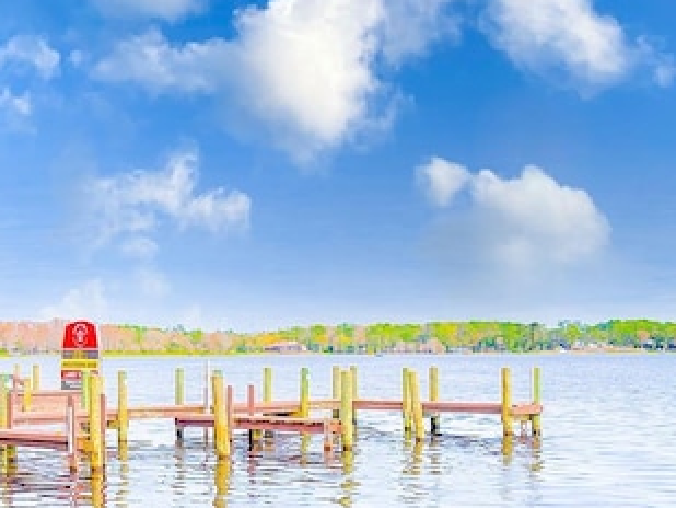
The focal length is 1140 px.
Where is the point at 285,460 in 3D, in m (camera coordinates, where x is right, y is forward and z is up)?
(-1.36, 29.55, -5.39)

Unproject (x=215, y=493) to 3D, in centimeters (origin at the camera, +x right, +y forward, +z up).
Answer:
(-245, 2259, -481)

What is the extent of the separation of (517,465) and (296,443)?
846 cm

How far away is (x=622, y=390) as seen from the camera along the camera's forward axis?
74.0m

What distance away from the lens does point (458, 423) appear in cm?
4313

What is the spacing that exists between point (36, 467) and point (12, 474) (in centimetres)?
164

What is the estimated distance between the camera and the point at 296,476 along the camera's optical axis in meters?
26.0

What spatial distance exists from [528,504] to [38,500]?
9217 millimetres

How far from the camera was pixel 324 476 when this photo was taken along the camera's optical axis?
25977mm

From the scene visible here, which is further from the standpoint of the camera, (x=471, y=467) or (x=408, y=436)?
(x=408, y=436)

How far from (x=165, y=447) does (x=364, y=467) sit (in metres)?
7.73

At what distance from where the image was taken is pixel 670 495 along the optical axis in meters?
23.0

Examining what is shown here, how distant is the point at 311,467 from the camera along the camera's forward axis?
91.3 feet

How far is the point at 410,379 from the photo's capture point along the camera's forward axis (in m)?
35.6

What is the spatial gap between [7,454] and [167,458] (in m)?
4.46

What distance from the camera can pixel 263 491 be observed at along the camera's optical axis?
23120mm

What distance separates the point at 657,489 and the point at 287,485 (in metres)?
7.62

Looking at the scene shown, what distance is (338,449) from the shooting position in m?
32.7

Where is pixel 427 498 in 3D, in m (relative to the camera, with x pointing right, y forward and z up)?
(1.72, 22.03, -4.70)
